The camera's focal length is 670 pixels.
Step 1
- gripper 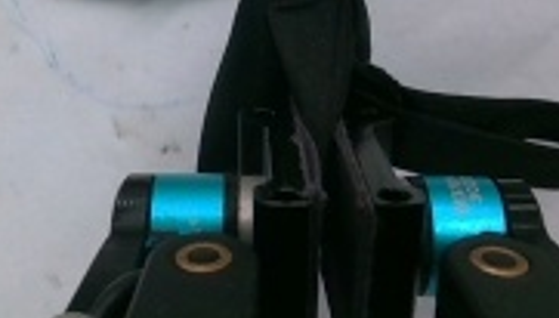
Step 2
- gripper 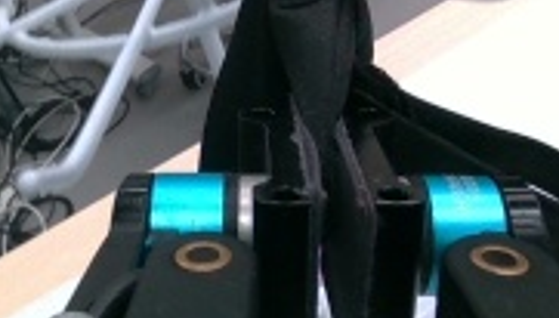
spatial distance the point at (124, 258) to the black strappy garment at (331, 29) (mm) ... 40
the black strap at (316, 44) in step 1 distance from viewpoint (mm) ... 90
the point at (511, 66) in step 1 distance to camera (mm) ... 155
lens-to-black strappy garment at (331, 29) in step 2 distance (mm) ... 90
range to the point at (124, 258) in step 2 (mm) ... 79
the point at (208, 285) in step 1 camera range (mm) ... 64
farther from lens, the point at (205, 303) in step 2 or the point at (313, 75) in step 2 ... point at (313, 75) in step 2
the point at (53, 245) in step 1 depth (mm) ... 162
